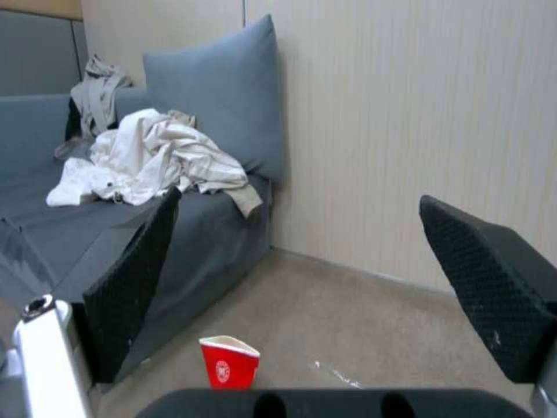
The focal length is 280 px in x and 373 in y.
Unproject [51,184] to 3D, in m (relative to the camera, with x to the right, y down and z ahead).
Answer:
(-0.877, -0.079, 1.091)

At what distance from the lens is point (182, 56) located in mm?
1111

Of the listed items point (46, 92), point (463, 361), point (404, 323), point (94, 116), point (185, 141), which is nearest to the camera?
point (463, 361)

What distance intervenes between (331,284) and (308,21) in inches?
27.49

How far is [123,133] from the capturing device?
95.5 centimetres

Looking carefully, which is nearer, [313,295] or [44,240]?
[44,240]

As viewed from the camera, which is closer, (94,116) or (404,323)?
(404,323)

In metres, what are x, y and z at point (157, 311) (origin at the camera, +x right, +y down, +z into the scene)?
(-0.314, 0.195, 0.737)

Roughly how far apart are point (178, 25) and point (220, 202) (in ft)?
2.588

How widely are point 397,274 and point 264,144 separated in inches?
23.16

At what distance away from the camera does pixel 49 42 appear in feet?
5.149

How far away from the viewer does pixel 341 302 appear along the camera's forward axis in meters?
0.934

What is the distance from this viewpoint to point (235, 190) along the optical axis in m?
0.955

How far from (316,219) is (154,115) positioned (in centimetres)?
65.4

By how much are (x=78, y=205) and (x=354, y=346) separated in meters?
0.870

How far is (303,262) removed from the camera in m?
1.160

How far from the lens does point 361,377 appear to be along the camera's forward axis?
27.30 inches

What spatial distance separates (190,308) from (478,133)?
92.1 cm

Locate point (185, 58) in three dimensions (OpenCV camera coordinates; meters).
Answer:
(-0.361, -0.442, 1.097)

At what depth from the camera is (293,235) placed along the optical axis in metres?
1.204

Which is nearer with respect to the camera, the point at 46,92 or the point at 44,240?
the point at 44,240

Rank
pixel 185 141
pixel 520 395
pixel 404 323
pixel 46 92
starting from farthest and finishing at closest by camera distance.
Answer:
pixel 46 92 → pixel 185 141 → pixel 404 323 → pixel 520 395

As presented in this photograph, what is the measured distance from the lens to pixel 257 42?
0.953 metres
